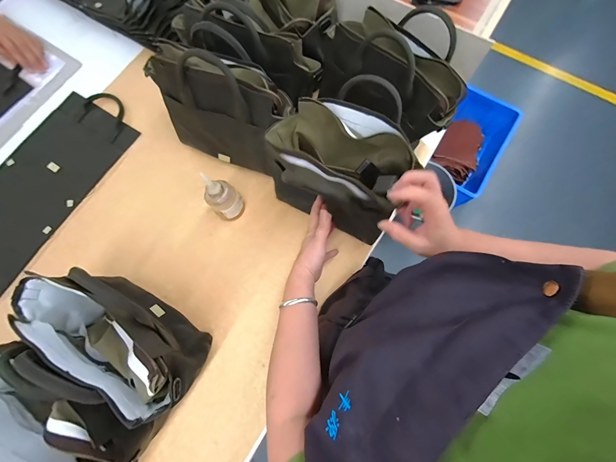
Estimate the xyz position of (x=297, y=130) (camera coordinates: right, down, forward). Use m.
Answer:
(-0.020, -0.181, 0.492)

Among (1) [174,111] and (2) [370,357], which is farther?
(1) [174,111]

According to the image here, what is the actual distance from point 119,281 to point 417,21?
729mm

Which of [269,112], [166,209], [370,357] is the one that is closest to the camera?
[370,357]

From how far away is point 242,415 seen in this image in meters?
0.52

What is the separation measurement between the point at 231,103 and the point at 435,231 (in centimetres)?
39.6

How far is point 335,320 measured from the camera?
1.315 ft

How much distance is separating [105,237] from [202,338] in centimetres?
30.7

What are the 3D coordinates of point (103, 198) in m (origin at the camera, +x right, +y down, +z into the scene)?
(-0.466, -0.074, 0.621)

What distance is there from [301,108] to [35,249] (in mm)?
645

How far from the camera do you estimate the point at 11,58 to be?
2.231ft

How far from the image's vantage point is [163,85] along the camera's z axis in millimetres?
511

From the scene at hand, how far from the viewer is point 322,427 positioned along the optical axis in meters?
0.24

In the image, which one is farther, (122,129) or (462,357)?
(122,129)

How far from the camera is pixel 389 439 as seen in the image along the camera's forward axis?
18.9 cm

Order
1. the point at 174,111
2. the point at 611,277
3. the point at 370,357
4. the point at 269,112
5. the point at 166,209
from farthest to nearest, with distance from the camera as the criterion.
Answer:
the point at 166,209 → the point at 174,111 → the point at 269,112 → the point at 370,357 → the point at 611,277

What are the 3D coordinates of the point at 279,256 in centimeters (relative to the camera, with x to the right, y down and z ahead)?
(-6.3, 5.5, 59.5)

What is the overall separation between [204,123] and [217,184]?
0.13 m

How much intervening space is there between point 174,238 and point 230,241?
11.8cm

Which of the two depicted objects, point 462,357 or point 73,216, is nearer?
point 462,357

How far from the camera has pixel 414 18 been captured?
46.5cm

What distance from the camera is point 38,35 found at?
727mm

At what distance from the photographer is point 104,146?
2.138ft
